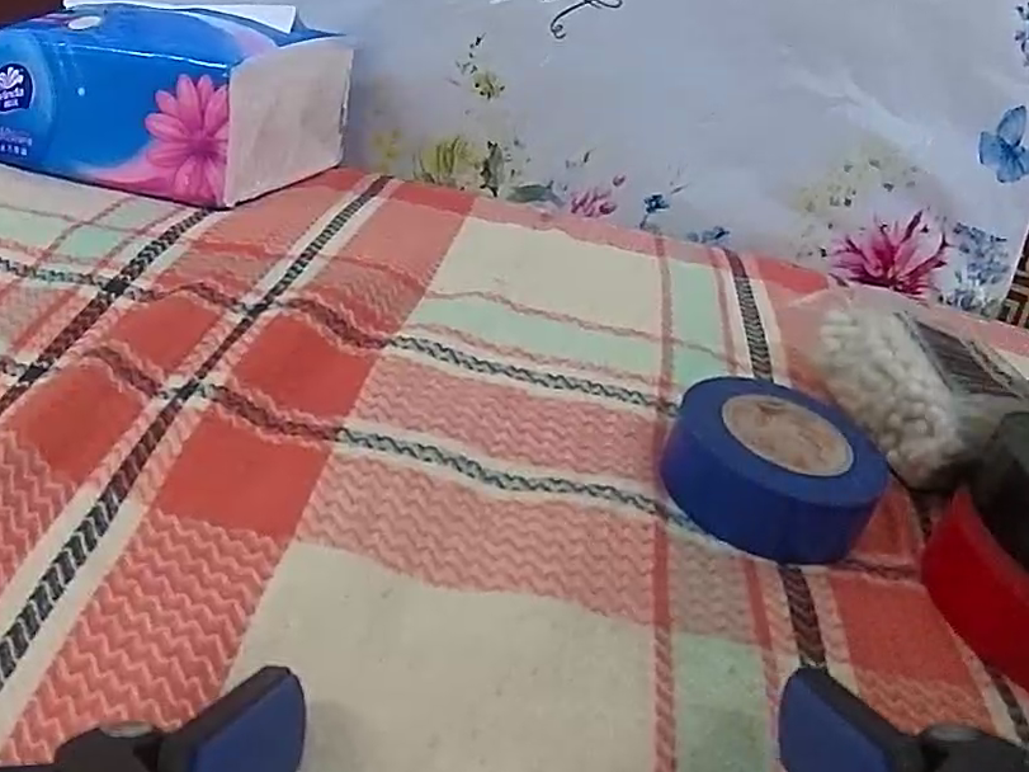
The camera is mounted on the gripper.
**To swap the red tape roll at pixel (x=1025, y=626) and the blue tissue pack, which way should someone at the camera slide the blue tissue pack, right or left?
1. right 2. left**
1

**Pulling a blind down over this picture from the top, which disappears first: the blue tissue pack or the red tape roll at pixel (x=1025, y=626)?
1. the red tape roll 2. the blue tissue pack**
2

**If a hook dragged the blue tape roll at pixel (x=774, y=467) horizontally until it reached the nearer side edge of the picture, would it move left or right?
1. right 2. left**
1

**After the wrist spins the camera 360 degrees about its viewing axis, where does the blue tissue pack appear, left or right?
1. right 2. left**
2

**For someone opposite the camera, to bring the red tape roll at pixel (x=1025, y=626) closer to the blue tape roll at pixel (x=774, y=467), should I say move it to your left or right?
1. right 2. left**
1

